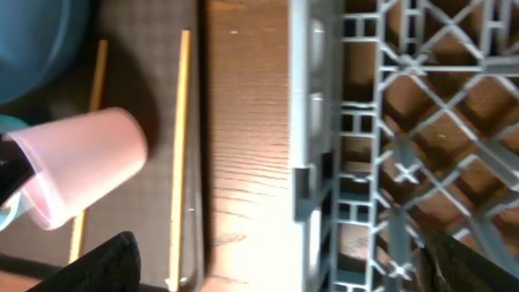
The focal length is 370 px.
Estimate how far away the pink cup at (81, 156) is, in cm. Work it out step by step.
Physical size ≈ 6.5 cm
Edge pixels: (71, 118), (94, 202)
Size in the image = √((94 − 71)² + (202 − 118)²) = 87 px
Distance from the camera = focal length × physical size / size in the image = 370 × 6.5 / 87 = 27.6 cm
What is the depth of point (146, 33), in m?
0.315
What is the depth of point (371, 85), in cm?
26.5
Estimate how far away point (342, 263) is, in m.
0.297
